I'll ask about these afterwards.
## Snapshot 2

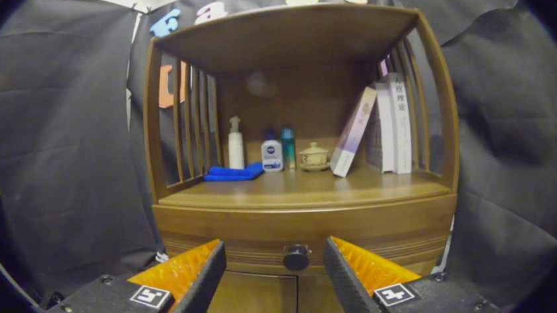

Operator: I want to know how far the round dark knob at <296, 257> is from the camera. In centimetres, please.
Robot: 26.1 cm
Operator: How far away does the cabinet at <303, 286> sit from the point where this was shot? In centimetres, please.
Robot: 29.5 cm
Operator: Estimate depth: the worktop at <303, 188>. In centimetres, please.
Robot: 40.9 cm
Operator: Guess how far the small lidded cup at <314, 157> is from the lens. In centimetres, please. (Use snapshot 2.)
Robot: 56.2 cm
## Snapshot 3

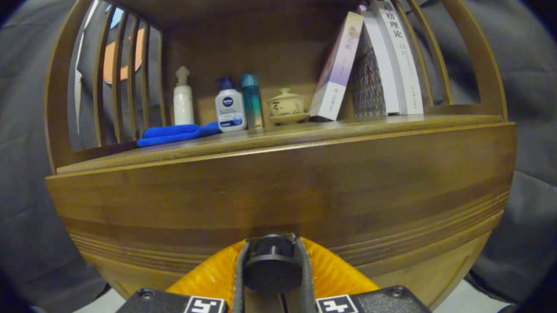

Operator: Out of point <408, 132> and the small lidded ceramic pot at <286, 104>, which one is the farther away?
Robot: the small lidded ceramic pot at <286, 104>
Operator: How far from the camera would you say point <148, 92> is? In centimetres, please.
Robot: 39.4 cm
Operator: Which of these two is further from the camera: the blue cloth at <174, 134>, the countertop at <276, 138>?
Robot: the blue cloth
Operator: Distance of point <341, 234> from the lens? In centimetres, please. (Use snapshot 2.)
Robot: 28.8 cm
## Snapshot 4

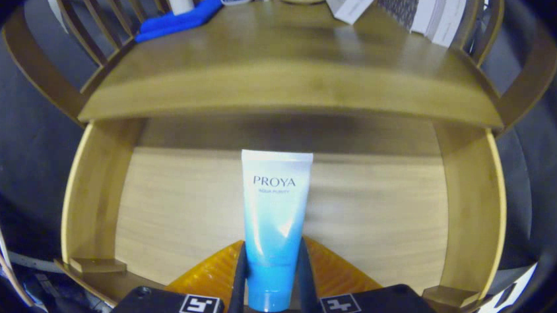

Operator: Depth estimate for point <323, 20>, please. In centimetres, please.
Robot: 23.6 cm
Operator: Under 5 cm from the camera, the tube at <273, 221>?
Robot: no
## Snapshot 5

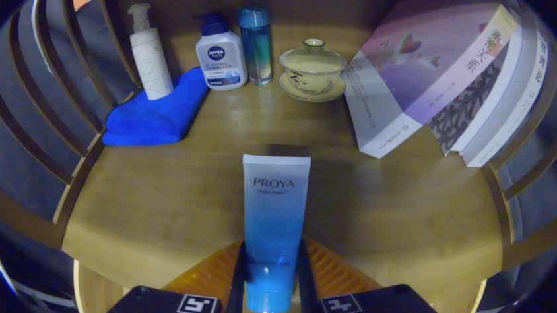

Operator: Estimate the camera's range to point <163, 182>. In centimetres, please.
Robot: 19.1 cm
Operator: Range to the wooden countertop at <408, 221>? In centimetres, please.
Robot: 15.3 cm
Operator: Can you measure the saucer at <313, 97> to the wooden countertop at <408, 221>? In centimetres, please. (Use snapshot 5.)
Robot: 18.8 cm
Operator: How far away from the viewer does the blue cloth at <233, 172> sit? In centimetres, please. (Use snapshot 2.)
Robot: 53.0 cm
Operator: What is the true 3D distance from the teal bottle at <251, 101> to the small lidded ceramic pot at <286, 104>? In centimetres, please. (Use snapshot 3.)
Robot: 9.7 cm
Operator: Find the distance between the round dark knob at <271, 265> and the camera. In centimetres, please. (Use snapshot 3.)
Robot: 9.6 cm
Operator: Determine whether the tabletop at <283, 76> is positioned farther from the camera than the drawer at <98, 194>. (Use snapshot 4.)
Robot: no
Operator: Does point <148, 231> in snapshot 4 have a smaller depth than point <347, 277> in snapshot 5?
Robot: no
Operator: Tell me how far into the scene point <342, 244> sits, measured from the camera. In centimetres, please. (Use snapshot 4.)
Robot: 22.4 cm
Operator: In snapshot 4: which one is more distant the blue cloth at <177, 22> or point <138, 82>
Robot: the blue cloth at <177, 22>
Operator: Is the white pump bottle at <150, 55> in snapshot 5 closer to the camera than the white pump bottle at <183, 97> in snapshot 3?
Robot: yes
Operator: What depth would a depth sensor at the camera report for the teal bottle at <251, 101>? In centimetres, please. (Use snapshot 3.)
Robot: 45.3 cm
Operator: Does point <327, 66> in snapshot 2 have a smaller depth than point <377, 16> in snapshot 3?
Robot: no
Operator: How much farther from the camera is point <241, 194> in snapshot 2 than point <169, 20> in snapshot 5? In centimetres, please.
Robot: 18.3 cm
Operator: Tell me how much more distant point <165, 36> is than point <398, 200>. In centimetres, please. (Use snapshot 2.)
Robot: 4.6 cm
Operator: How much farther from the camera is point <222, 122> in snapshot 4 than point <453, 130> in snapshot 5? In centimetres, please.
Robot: 13.5 cm
